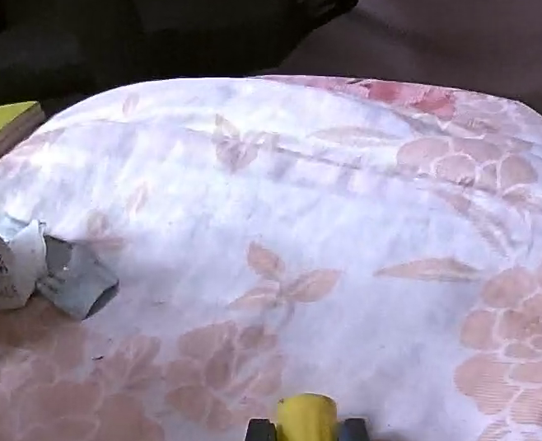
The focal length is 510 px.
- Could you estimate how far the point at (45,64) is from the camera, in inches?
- It's 17 in away.
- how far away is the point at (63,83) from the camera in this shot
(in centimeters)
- The depth is 43 cm.
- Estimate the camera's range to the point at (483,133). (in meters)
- It's about 0.20 m away.
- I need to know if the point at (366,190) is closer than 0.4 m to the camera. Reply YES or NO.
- YES
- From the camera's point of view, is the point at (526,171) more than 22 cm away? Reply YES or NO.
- NO
